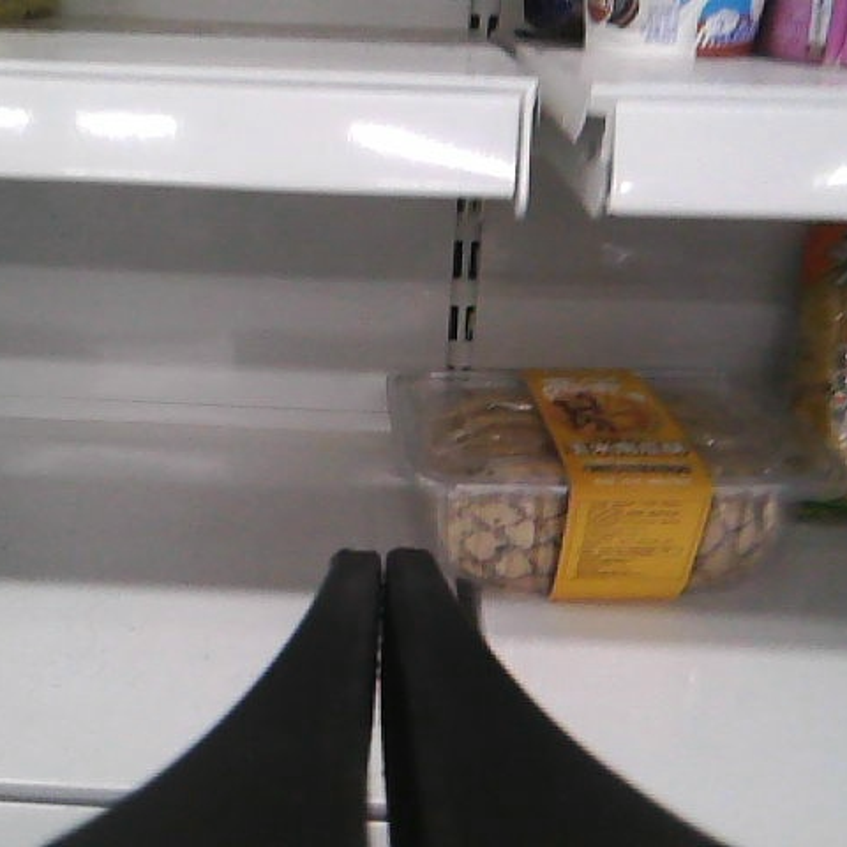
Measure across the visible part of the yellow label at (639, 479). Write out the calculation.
Physical size ~ 7.6 cm
Edge pixels: (569, 488), (709, 472)
Apparent size = sqrt((709 - 569)**2 + (488 - 472)**2) = 141 px
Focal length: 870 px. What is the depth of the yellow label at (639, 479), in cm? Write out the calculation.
Distance = focal length * physical size / apparent size = 870 * 7.6 / 141 = 46.9 cm
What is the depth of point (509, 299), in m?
0.634
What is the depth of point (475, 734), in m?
0.074
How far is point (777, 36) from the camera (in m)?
0.343
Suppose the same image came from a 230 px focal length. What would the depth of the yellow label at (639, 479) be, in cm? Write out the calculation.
Distance = focal length * physical size / apparent size = 230 * 7.6 / 141 = 12.4 cm
